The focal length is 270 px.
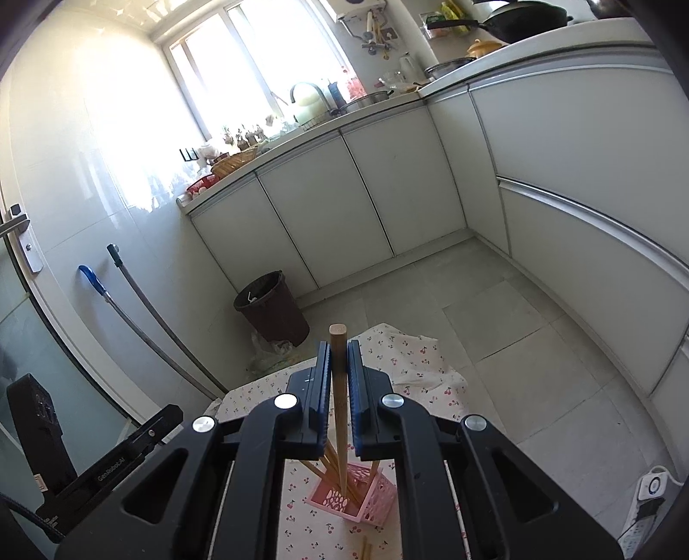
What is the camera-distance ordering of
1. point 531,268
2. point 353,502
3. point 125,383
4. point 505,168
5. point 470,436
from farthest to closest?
1. point 531,268
2. point 505,168
3. point 125,383
4. point 353,502
5. point 470,436

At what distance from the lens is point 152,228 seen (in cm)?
84.7

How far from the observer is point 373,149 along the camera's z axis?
1.01 metres

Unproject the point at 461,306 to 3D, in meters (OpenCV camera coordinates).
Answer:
(0.452, 0.079, 0.916)

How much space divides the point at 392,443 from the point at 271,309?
3.356 ft

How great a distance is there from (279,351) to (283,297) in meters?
0.23

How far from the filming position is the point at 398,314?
1.05 meters

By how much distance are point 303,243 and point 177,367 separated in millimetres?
776

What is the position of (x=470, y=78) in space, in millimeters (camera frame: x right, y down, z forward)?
(375, -595, 522)

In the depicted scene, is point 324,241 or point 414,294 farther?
point 324,241

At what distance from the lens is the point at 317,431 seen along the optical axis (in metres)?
0.07

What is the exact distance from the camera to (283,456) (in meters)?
0.07

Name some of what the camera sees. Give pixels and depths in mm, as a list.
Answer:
- single wooden chopstick [339,413]: 124 mm

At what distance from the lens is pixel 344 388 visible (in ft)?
0.40

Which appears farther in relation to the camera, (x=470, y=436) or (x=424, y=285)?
(x=424, y=285)

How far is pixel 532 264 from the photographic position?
2.350 ft

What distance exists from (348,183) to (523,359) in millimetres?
941

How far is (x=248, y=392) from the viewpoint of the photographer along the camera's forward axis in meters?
0.62
